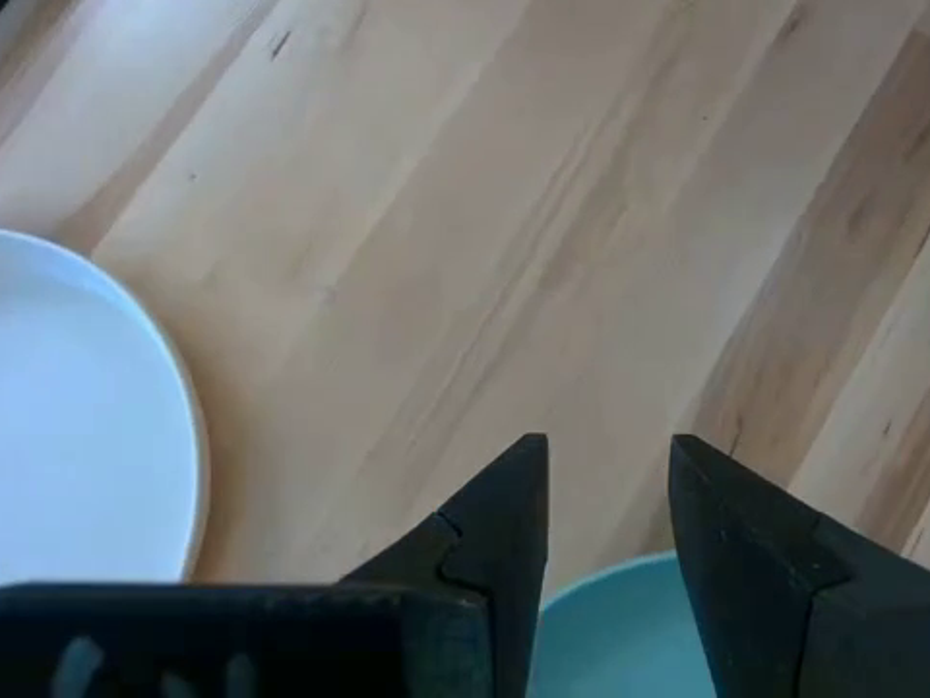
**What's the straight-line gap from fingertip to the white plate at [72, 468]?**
221 mm

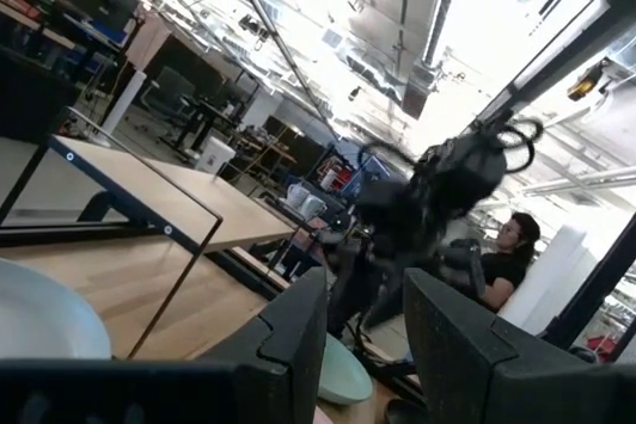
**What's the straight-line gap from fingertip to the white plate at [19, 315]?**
402 mm

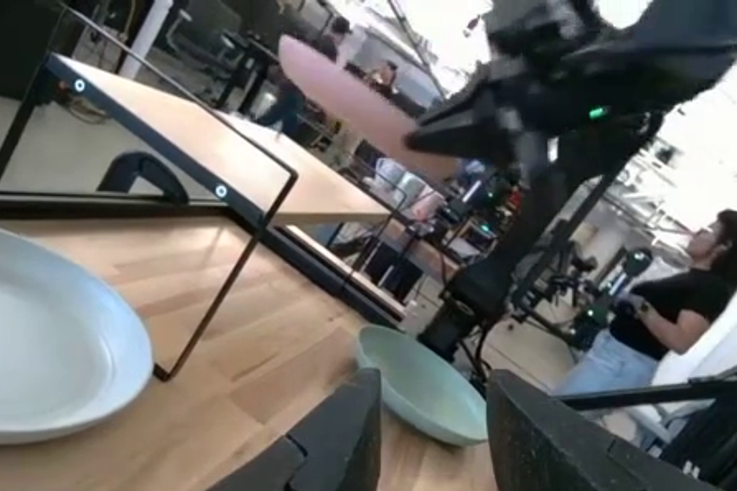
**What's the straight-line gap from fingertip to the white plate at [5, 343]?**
334 mm

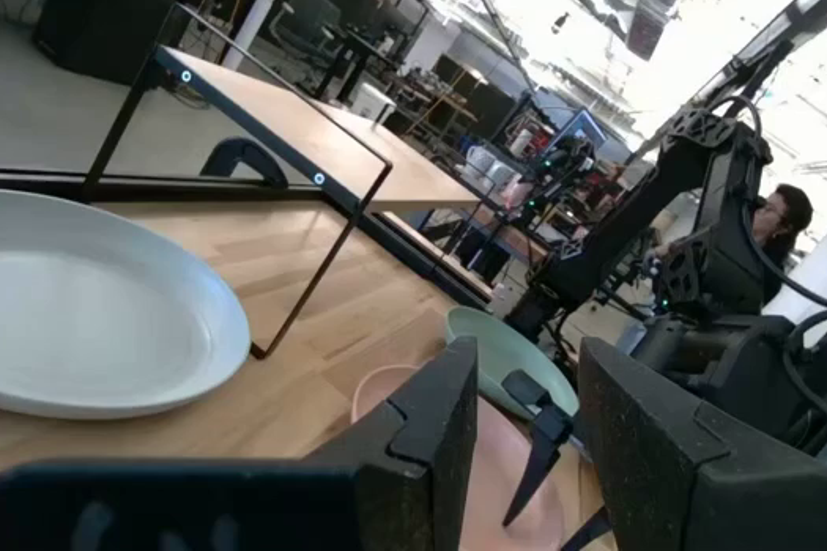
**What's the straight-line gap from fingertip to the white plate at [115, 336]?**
328 mm

